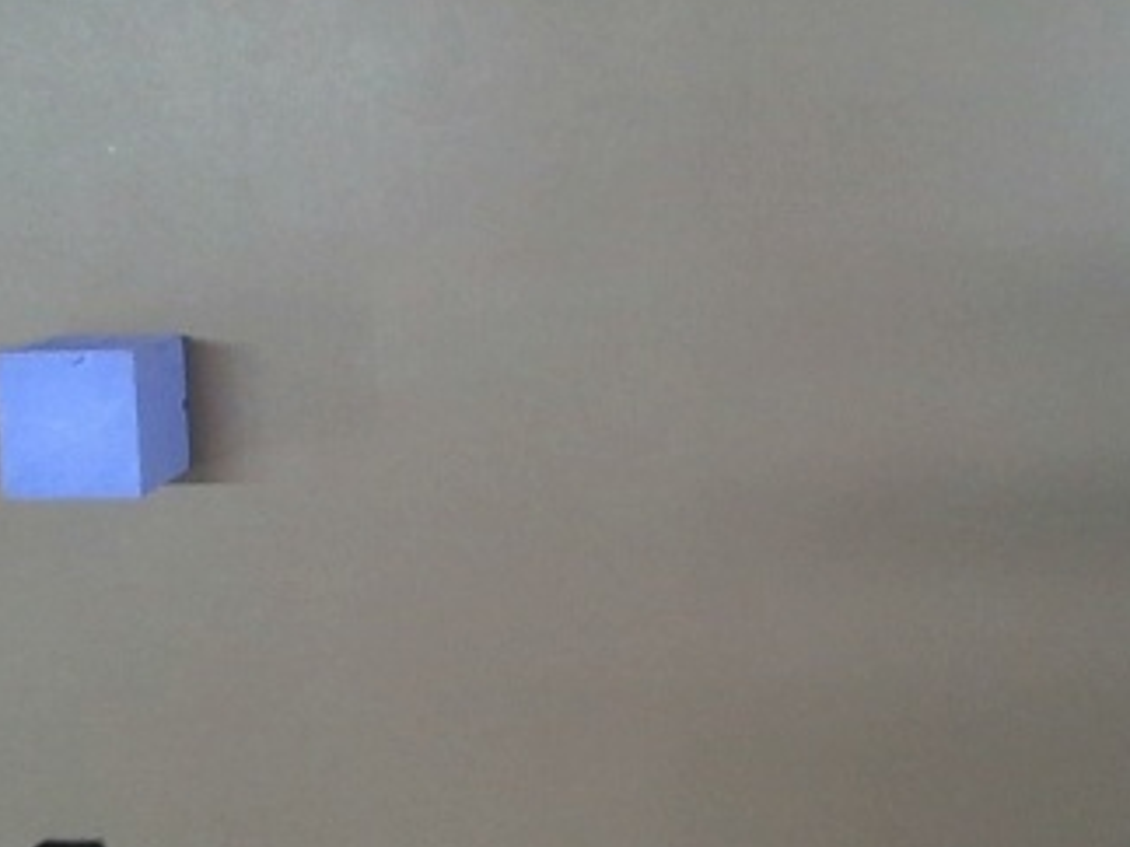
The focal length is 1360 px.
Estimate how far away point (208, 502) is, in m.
0.604
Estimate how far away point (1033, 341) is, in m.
0.574
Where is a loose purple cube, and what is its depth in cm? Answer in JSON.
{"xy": [96, 418], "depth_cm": 54.0}
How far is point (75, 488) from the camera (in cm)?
54.6
